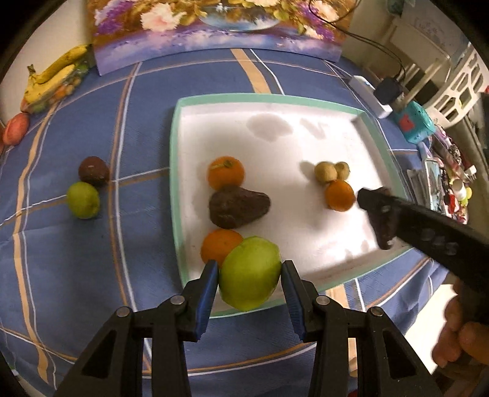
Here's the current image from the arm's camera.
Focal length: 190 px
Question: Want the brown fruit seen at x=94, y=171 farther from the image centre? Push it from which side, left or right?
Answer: right

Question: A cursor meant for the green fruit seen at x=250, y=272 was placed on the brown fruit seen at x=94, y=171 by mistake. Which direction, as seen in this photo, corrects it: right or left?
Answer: right

